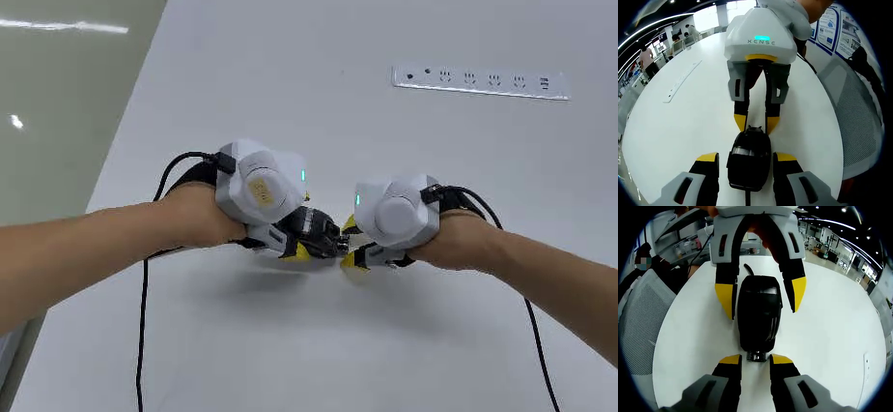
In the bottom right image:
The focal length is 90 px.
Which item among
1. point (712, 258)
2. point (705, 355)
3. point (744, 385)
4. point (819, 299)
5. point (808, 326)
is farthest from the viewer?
point (819, 299)

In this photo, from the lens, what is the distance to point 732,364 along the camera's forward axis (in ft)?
0.259

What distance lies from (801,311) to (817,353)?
95 millimetres

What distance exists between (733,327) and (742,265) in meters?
0.234

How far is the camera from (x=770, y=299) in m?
0.084

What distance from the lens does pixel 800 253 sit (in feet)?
0.241

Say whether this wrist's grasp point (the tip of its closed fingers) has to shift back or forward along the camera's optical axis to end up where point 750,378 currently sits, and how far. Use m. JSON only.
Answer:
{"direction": "back", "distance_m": 0.020}

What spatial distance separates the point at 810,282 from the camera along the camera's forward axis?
0.809ft

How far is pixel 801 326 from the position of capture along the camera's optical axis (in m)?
0.157

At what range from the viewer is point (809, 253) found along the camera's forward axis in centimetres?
304.7

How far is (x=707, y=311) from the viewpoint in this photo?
0.574ft

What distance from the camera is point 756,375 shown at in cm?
10.9

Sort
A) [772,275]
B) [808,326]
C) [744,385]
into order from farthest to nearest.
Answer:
1. [772,275]
2. [808,326]
3. [744,385]

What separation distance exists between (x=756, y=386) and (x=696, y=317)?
17.5 centimetres

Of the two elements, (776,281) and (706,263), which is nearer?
(776,281)

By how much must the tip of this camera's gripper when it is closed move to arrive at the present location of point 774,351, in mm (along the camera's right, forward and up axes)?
(22, 6, -1)

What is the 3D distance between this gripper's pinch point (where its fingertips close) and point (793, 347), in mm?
57

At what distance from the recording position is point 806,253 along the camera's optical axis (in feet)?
9.580

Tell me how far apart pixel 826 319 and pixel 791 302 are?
0.130 meters

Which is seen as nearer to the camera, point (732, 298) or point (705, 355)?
point (732, 298)

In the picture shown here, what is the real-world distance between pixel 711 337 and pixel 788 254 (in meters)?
0.168

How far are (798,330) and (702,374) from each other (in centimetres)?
18.5

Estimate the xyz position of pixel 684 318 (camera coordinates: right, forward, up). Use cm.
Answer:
(-17.1, 16.1, -1.7)

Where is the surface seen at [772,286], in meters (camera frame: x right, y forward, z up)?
(0.015, 0.089, 0.025)

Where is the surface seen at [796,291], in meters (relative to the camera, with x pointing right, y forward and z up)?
(0.045, 0.098, 0.024)

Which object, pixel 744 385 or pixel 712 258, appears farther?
pixel 744 385

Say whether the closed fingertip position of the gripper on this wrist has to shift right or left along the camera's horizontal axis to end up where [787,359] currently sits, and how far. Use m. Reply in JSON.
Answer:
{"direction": "right", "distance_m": 0.029}
